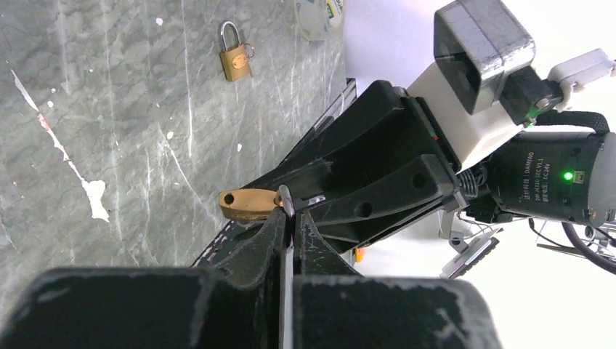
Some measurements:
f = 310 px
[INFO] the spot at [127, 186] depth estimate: 25.2 centimeters
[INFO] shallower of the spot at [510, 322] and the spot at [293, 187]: The spot at [293, 187]
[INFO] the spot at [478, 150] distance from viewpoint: 15.9 centimeters
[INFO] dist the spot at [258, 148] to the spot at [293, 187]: 24.2 centimeters
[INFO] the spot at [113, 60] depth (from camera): 22.9 centimeters
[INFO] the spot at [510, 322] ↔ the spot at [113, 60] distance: 138.0 centimeters
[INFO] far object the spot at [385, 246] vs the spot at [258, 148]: The spot at [385, 246]
